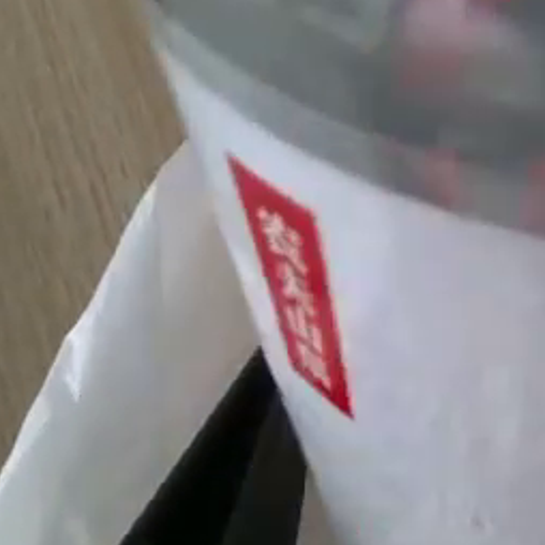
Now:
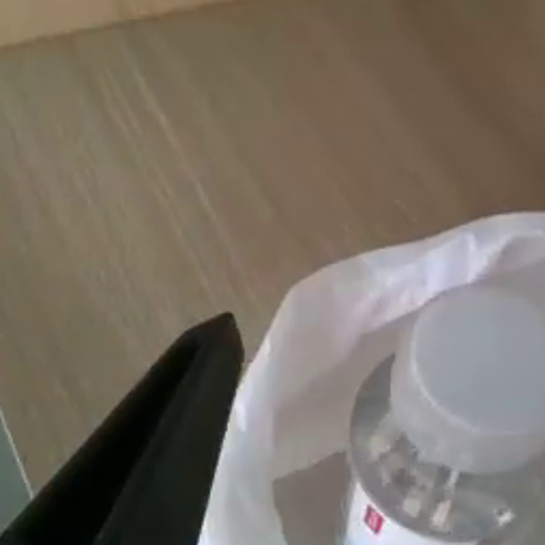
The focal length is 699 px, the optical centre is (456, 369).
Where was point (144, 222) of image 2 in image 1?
[144, 60]
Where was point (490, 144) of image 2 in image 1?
out of view
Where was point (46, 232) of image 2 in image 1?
[3, 85]
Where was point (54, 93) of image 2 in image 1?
out of view
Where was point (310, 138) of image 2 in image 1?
out of view
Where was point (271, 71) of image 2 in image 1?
out of view
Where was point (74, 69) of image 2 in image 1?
out of view
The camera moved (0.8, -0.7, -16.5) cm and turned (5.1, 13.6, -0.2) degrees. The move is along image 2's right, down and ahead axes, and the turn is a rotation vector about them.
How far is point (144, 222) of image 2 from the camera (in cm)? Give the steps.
In image 1: (144, 60)
Lens distortion: small
Without the rotation = (144, 60) rotated by (-5.1, -13.6, 0.2) degrees = (-64, 91)
Parallax in x = -64 - 144 = -208 px
Pixels from centre = -64 - 456 = -520 px
Depth = (focal length * move right - pixels from centre * move ahead) / parallax = (699 * 0.8 - (-520) * (-16.5)) / (-208) = (559.2 - 8580) / (-208) = -8020.8 / (-208) = 38.6 cm
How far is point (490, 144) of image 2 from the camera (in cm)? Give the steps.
In image 1: out of view, so can't triangulate
Depth ≈ 47.0 cm
